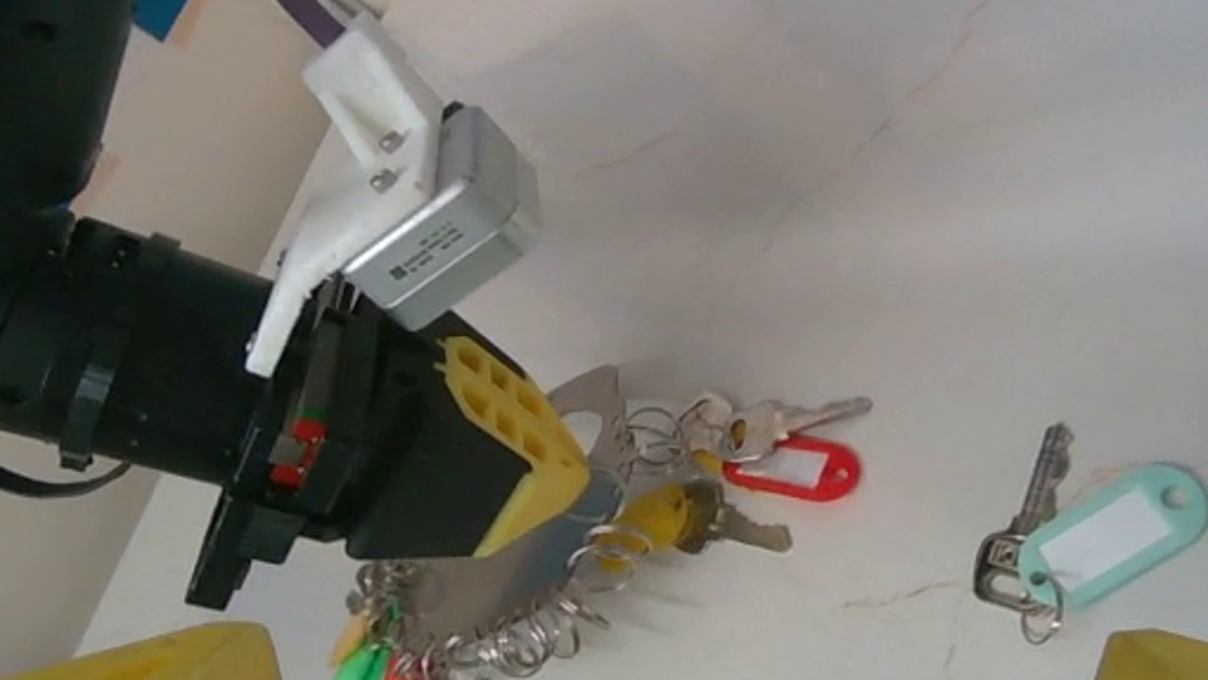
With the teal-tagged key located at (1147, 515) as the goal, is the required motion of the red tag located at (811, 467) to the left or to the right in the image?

right

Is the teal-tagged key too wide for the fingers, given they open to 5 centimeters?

no

